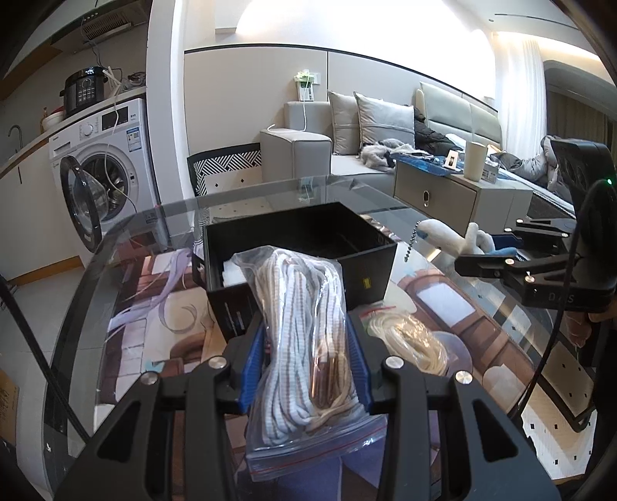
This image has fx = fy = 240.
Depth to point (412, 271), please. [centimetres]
30.3 cm
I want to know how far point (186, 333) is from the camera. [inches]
8.6 in
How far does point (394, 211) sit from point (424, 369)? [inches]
15.2 in
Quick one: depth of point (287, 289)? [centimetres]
11.0 cm
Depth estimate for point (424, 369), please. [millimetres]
159 mm
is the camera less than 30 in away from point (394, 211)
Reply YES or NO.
YES
